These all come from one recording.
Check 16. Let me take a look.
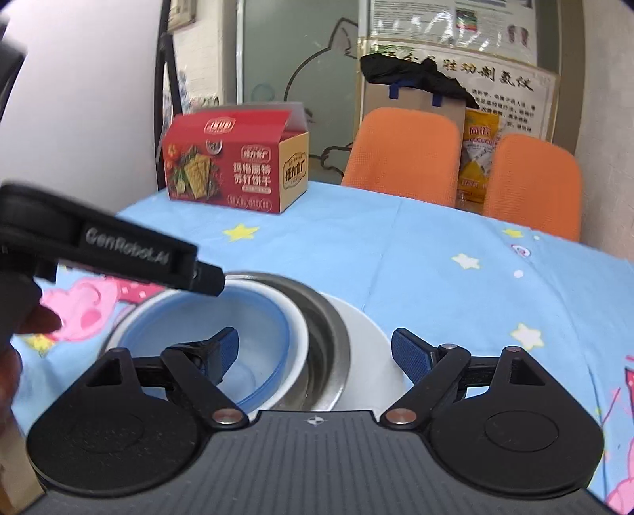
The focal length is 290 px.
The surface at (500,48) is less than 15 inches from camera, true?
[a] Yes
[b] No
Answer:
b
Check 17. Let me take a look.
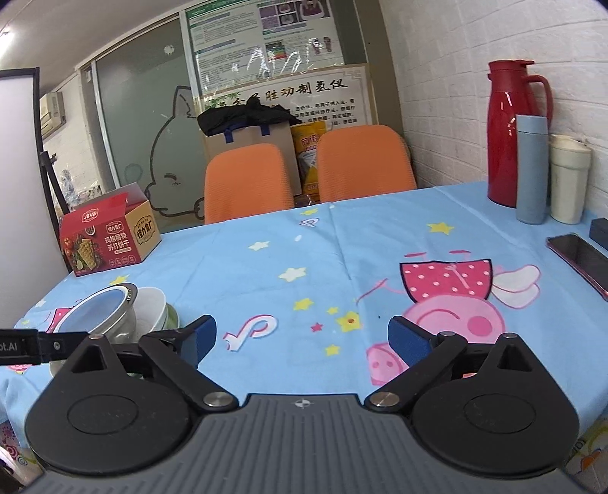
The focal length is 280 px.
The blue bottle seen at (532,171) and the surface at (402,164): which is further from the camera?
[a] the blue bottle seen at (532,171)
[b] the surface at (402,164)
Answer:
b
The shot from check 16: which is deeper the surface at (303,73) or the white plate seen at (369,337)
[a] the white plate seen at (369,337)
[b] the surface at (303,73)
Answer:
b
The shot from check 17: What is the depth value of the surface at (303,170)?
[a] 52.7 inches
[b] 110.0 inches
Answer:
a
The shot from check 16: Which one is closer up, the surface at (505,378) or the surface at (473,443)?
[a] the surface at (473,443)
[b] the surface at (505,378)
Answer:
a
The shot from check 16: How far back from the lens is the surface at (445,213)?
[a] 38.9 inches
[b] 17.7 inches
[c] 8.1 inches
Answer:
b
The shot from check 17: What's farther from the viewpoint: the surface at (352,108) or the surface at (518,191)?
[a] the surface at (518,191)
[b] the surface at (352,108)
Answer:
b
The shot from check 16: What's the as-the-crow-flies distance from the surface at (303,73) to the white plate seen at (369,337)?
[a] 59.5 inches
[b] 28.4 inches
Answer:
a
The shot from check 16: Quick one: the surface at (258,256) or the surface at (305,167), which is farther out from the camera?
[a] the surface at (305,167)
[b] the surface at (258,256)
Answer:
a
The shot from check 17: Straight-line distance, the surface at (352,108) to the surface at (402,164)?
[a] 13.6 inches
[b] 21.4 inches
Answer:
b
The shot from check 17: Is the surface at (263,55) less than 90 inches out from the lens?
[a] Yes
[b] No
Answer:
a
